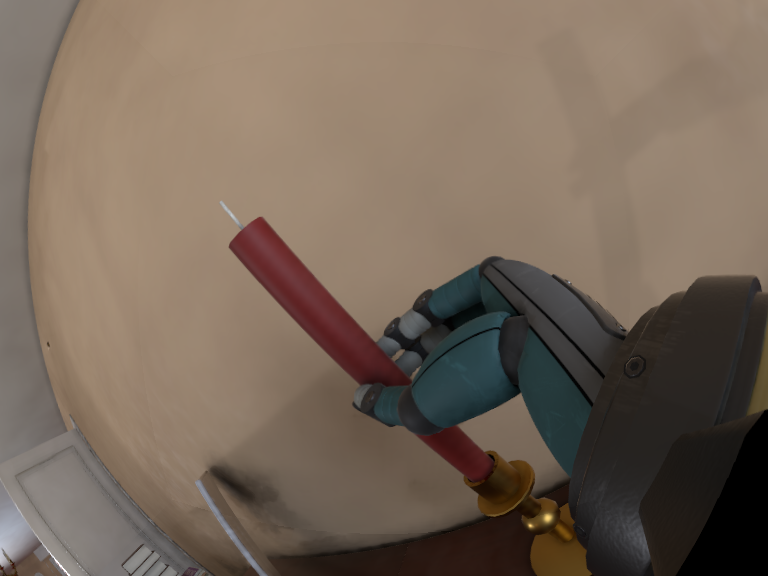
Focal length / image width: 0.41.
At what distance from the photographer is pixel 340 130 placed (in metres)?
0.229

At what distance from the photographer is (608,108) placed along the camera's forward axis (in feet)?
0.533

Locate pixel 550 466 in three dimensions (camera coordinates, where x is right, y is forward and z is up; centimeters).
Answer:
(17.4, 25.8, -18.7)

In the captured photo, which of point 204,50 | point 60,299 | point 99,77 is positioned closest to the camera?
point 204,50

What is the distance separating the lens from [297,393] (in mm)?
324

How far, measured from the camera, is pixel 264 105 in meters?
0.241

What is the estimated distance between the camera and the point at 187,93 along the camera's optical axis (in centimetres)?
26.1

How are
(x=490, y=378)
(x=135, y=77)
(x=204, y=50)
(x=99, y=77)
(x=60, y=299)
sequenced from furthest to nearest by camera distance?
(x=60, y=299), (x=99, y=77), (x=135, y=77), (x=204, y=50), (x=490, y=378)

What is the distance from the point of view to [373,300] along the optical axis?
0.263 metres

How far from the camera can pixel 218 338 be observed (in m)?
0.341

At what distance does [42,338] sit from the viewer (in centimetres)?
92.6

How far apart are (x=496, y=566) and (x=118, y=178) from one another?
0.701 meters

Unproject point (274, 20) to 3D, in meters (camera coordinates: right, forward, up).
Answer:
(-0.106, 0.212, 0.259)

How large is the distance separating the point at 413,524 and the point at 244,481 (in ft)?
0.998

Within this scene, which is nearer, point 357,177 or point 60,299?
point 357,177

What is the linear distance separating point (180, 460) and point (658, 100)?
93.7cm

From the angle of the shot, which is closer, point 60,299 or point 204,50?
point 204,50

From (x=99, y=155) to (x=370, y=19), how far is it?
50.3cm

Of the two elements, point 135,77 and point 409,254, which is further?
point 135,77

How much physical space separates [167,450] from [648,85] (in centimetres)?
96.9

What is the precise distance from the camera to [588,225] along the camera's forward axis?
194 millimetres

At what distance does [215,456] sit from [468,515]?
0.430 m

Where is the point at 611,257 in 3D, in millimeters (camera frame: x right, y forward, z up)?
(173, 194, 23)
